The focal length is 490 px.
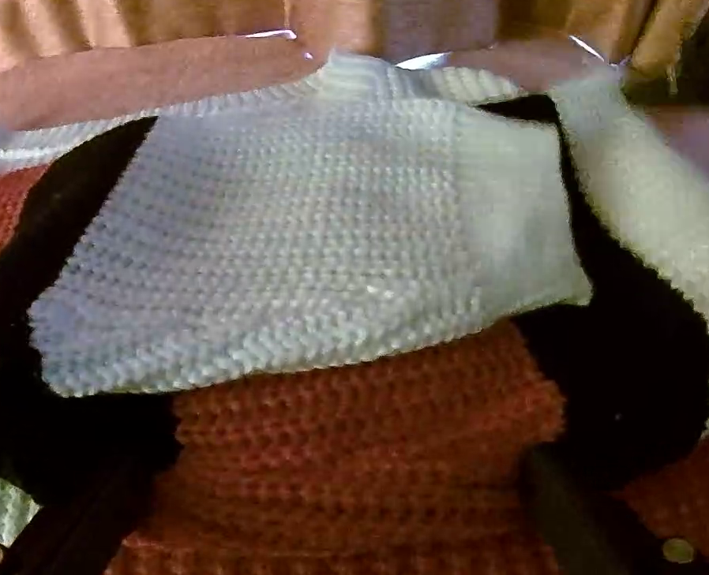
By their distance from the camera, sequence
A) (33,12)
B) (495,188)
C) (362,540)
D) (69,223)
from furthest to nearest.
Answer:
1. (33,12)
2. (495,188)
3. (69,223)
4. (362,540)

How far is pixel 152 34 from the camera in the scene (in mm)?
272

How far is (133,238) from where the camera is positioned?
4.82 inches

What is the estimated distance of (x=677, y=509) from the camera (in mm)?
98

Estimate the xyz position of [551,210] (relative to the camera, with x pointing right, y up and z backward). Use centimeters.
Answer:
(5.9, 2.4, -13.7)

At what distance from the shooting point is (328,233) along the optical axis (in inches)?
5.02

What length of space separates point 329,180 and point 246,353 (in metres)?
0.06

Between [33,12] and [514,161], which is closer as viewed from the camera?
[514,161]

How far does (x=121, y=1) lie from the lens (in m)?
0.25

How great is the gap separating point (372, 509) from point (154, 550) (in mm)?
51

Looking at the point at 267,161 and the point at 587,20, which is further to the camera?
the point at 587,20

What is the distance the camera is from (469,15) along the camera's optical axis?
0.26 meters

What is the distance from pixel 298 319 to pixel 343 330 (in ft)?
0.03

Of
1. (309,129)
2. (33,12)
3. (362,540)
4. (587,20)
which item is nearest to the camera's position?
(362,540)

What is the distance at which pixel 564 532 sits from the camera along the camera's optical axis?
0.08 metres

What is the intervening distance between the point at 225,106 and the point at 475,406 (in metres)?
0.18

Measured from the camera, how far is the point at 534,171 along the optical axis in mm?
148

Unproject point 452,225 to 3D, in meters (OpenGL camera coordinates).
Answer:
(0.027, 0.017, -0.131)

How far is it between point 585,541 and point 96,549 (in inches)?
3.58

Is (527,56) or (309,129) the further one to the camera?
(527,56)

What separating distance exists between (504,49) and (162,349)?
0.29m

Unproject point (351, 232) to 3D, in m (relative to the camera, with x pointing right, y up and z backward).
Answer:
(-0.001, 0.015, -0.127)

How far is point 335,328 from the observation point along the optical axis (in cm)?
10.9
